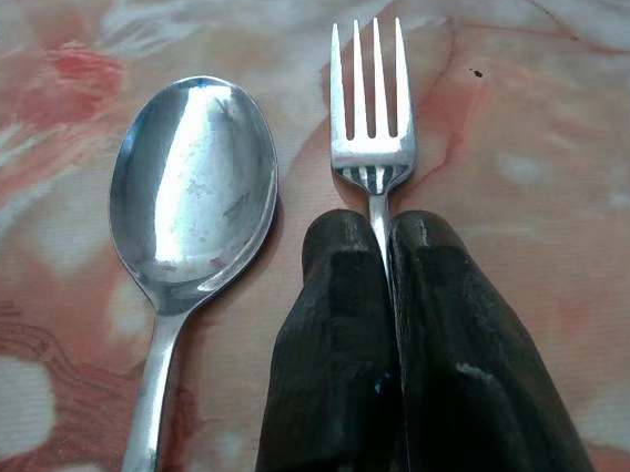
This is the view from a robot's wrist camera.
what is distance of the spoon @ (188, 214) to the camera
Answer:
10.7 cm.
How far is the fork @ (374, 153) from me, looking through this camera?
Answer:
12.2 cm.
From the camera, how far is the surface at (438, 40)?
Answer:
15.8 cm.
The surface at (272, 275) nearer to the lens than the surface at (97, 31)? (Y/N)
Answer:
Y.
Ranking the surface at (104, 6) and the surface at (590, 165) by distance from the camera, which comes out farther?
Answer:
The surface at (104, 6).
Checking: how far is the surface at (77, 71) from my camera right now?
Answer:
15.5 cm.
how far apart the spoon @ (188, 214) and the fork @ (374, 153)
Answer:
5.2 cm.
